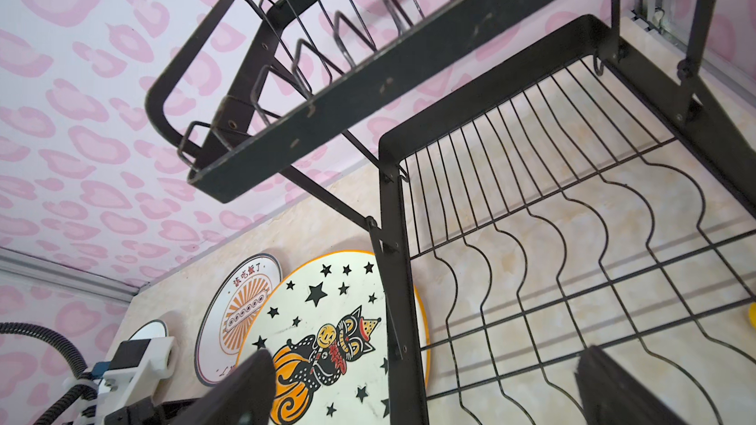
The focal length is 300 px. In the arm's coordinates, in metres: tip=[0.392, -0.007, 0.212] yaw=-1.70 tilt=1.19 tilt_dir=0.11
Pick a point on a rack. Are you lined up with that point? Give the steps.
Rack: pixel (578, 77)
Spot straight below the gripper: (548, 409)
Gap right in the picture ≈ 0.111 m
Gap up in the picture ≈ 0.299 m
Picture right, in the arm's axes = (cos(yaw), sin(yaw)) = (cos(-1.70), sin(-1.70)) = (-0.129, -0.992)
Picture up, in the arm's axes = (-sin(yaw), cos(yaw)) = (0.992, -0.129)
Move = gap right × picture right + gap up × picture up = 0.111 × (-0.129, -0.992) + 0.299 × (0.992, -0.129) = (0.282, -0.149) m
Target = tip + move = (0.392, -0.007) + (0.282, -0.149) = (0.674, -0.156) m
Distance to move = √(0.282² + (-0.149)²) = 0.319 m
Lined up (within 0.02 m)? 0.319 ≥ 0.02, so no
